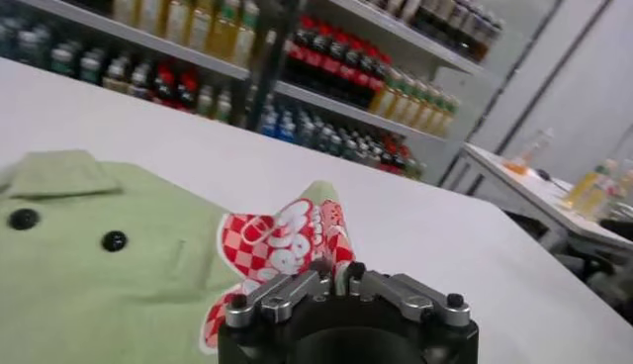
(1) The spot at (466, 272) is how far from the camera?
Solution: 18.2 inches.
(2) The spot at (463, 204) is how far from the camera?
Solution: 27.8 inches.
(3) The spot at (226, 275) is how far from the camera?
Solution: 10.9 inches.
(4) The spot at (508, 169) is how far from the camera?
Solution: 51.8 inches.
(5) The spot at (136, 327) is how far from the camera?
Solution: 8.2 inches.
(6) The spot at (249, 48) is how far from the camera?
Solution: 45.1 inches.
(7) Find the real distance, not the image one, between the spot at (486, 41) and the spot at (508, 169).
Solution: 22.4 inches.
